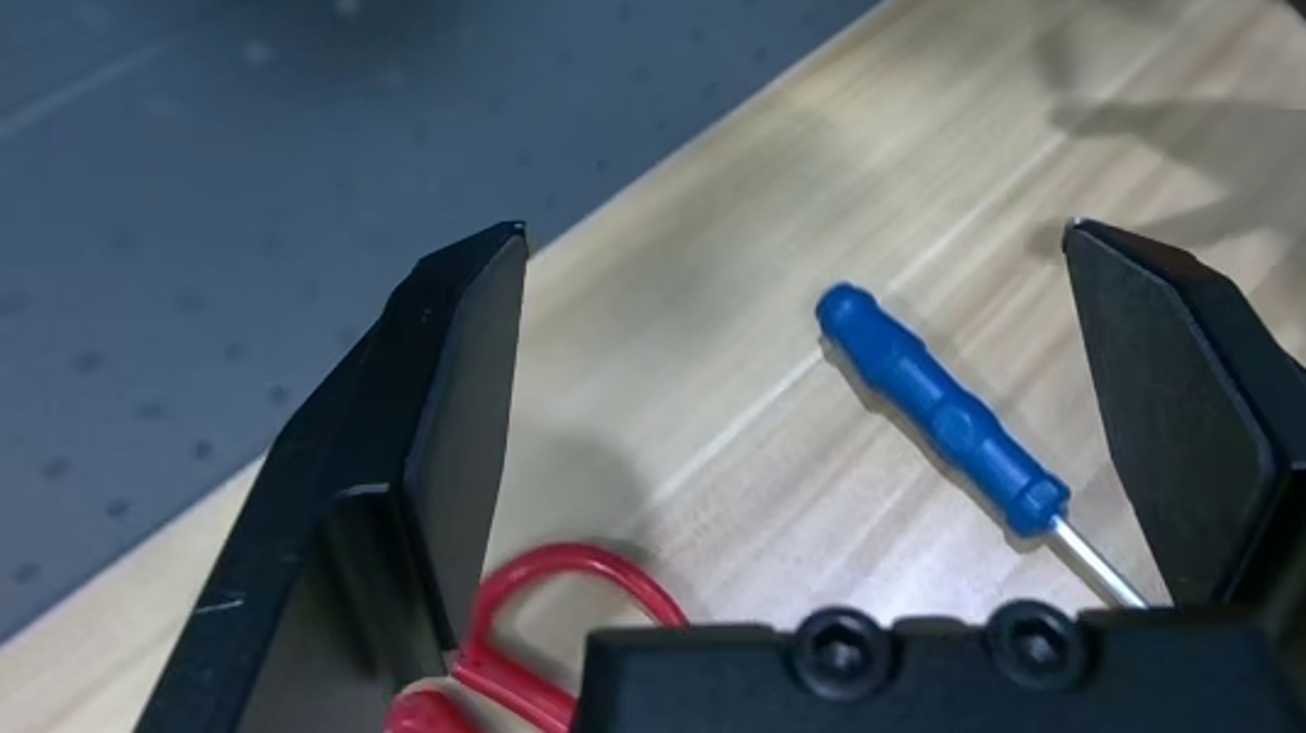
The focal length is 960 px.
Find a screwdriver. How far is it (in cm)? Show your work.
Pixel: (888, 359)
Edges: (963, 472), (1004, 431)
Apparent size = √((1004 - 963)² + (472 - 431)²) = 58 px
Actual size ≈ 1.5 cm
Distance from the camera = focal length · actual size / apparent size = 960 · 1.5 / 58 = 24.8 cm
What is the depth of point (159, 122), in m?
0.208
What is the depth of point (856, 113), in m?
0.353
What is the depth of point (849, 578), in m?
0.239
